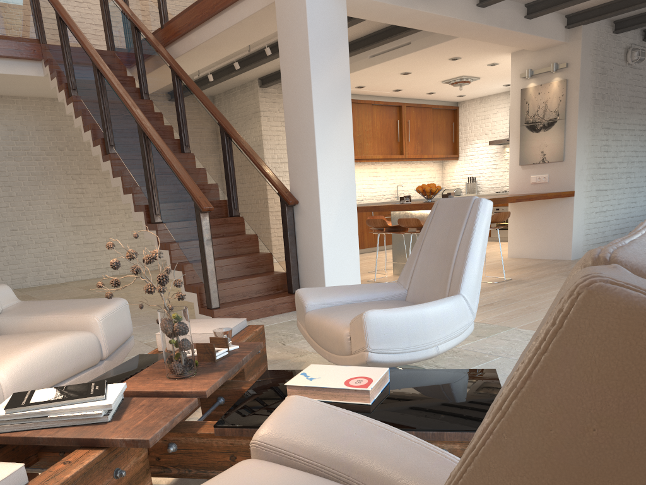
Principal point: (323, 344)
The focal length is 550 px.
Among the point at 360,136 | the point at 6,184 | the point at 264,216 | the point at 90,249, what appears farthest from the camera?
the point at 360,136

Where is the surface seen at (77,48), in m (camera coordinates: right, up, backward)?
(-2.78, 3.36, -6.23)

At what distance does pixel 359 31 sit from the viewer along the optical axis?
6.92 meters

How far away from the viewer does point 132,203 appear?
19.1 feet

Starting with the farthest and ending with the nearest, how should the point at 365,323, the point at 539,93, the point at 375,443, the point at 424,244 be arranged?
1. the point at 539,93
2. the point at 424,244
3. the point at 365,323
4. the point at 375,443

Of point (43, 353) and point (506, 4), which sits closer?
point (43, 353)

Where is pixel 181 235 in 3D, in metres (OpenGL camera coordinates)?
(-1.33, 1.02, -5.15)

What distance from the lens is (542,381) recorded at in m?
0.36

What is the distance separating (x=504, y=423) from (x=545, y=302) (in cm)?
501

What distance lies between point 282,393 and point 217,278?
3523 mm

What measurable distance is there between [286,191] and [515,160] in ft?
13.9

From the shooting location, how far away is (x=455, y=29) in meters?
6.05

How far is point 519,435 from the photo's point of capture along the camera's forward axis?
0.37 m

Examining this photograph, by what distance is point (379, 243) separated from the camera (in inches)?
415

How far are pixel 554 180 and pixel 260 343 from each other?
20.9 ft

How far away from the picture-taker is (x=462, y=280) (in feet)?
9.37

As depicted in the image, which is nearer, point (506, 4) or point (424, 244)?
point (424, 244)

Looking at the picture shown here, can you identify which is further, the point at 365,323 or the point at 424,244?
the point at 424,244

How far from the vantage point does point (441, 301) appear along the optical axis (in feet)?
8.90

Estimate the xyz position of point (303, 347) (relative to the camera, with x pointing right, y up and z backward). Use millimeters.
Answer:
(-141, -18, -4032)

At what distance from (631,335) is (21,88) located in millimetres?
9511

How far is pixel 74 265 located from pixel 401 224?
229 inches

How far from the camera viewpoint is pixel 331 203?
198 inches
